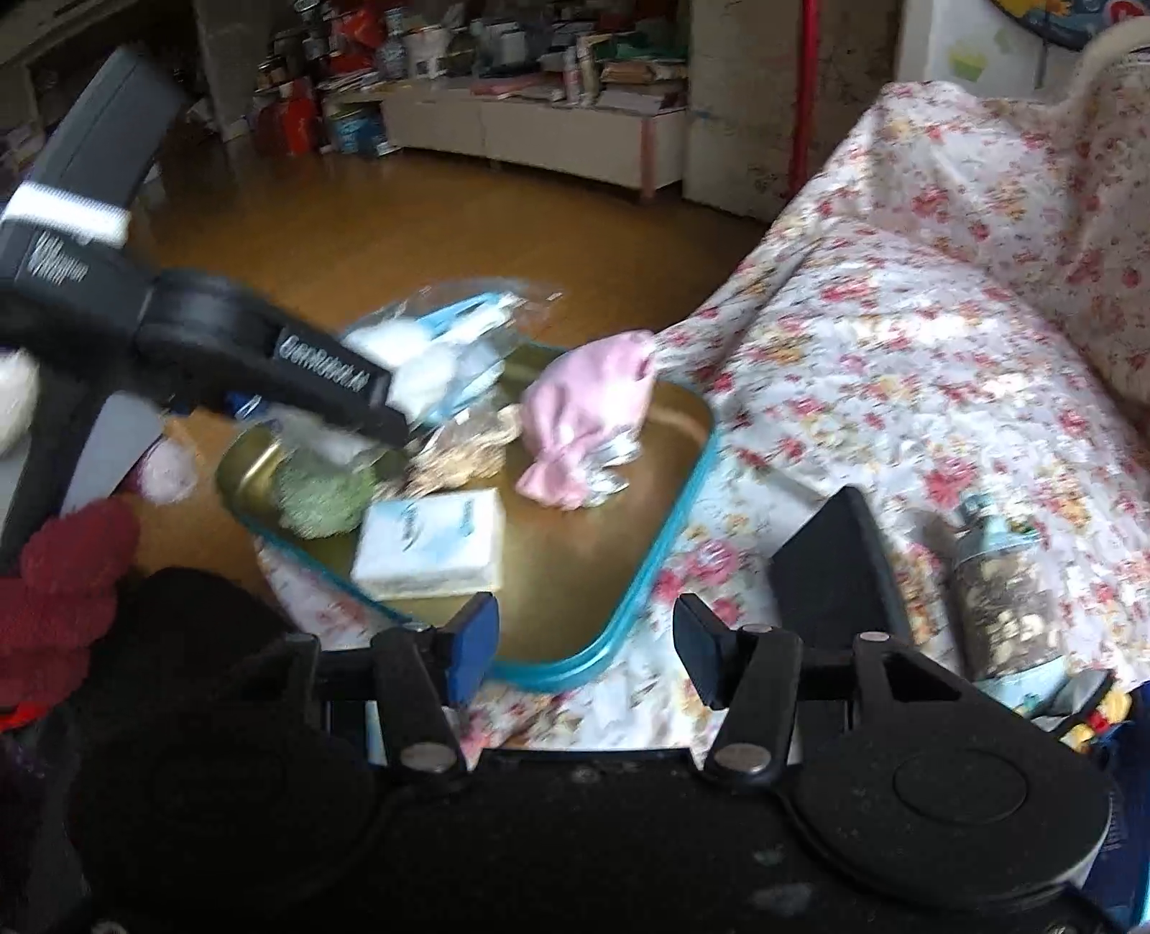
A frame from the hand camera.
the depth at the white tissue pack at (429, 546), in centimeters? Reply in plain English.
The white tissue pack at (429, 546) appears at a camera distance of 26.3 cm.
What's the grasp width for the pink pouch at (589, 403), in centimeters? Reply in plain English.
The pink pouch at (589, 403) has a width of 6.9 cm.
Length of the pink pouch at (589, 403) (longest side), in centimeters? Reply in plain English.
The estimated length of the pink pouch at (589, 403) is 9.8 cm.
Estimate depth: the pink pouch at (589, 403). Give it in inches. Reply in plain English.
The distance from the camera to the pink pouch at (589, 403) is 11.4 in.
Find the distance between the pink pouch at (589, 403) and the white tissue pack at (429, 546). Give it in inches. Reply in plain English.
The 3D distance between the pink pouch at (589, 403) and the white tissue pack at (429, 546) comes to 4.5 in.
